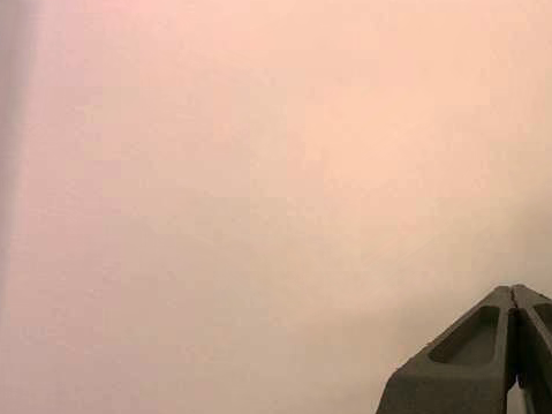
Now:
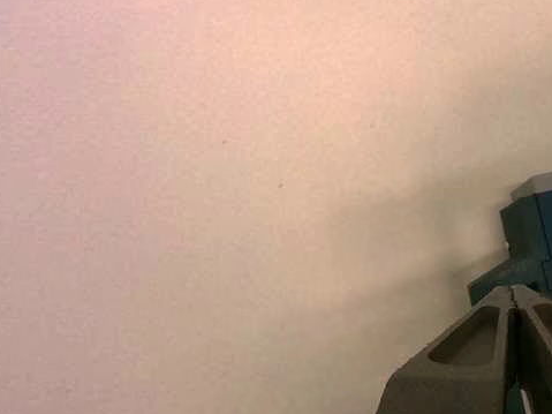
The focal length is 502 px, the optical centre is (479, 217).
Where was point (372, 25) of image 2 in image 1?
[453, 155]
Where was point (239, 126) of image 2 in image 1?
[333, 225]
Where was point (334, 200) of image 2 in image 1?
[405, 297]
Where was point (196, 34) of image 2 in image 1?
[310, 147]
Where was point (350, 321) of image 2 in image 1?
hidden
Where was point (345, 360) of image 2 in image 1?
out of view
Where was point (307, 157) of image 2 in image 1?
[386, 257]
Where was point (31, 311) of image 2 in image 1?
[130, 367]
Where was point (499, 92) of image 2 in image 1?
out of view
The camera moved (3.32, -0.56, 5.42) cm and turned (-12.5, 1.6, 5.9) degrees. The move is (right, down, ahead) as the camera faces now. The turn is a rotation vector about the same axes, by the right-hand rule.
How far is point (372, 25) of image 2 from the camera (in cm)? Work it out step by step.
In image 1: (453, 155)
Lens distortion: small
With the camera's turn undone = (453, 155) rotated by (12.5, -1.6, -5.9) degrees = (425, 43)
Parallax in x = 425 - 372 = 53 px
Pixels from centre = 425 - 479 = -54 px
Depth = (focal length * move right - pixels from centre * move ahead) / parallax = (502 * 3.32 - (-54) * 5.42) / 53 = (1666.64 - (-292.68)) / 53 = 1959.32 / 53 = 37.0 cm
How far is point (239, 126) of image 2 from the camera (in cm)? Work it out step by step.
In image 1: (333, 225)
Lens distortion: small
With the camera's turn undone = (333, 225) rotated by (12.5, -1.6, -5.9) degrees = (311, 130)
Parallax in x = 311 - 239 = 72 px
Pixels from centre = 311 - 479 = -168 px
Depth = (focal length * move right - pixels from centre * move ahead) / parallax = (502 * 3.32 - (-168) * 5.42) / 72 = (1666.64 - (-910.56)) / 72 = 2577.2 / 72 = 35.8 cm
